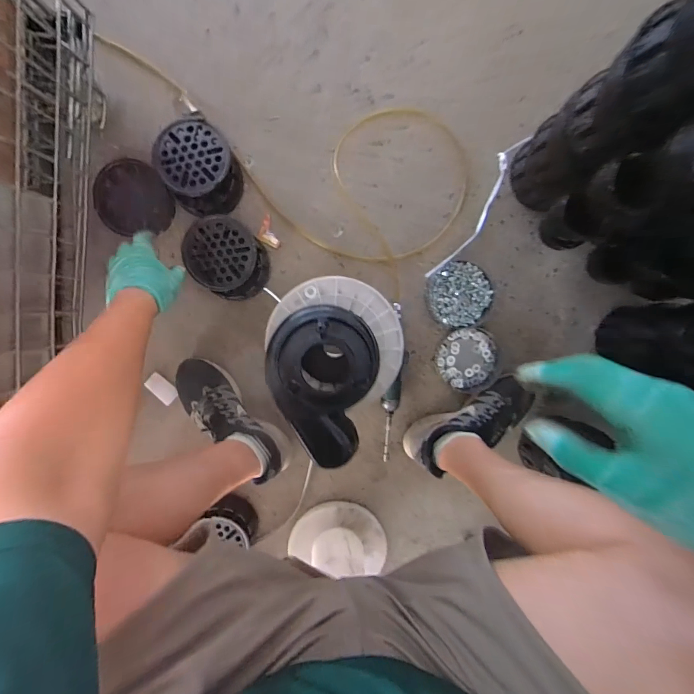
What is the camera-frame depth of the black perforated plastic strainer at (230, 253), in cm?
65.3
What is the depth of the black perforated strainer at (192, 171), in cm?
61.7
